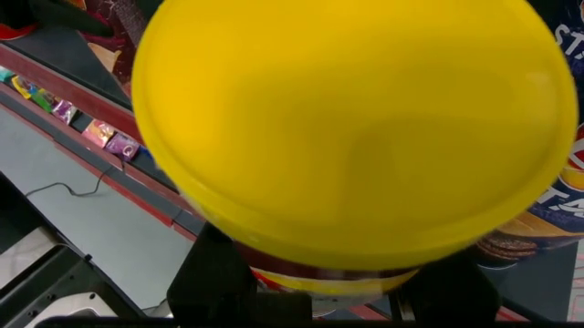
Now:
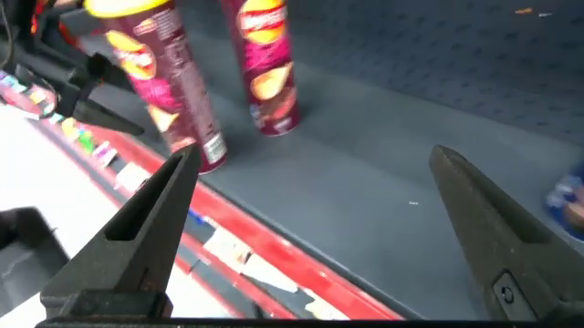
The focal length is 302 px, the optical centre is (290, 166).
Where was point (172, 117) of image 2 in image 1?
[115, 53]
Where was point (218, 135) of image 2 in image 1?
hidden
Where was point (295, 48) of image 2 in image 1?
out of view
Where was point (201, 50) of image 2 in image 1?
out of view
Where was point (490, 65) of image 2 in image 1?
out of view
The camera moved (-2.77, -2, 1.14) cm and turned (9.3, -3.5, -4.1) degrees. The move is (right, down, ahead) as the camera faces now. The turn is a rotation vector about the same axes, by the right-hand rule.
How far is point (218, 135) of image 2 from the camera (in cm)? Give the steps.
Match in image 1: hidden, so can't triangulate
Estimated depth: about 35.7 cm
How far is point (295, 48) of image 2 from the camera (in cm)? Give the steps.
Match in image 1: out of view, so can't triangulate
Estimated depth: about 52.9 cm
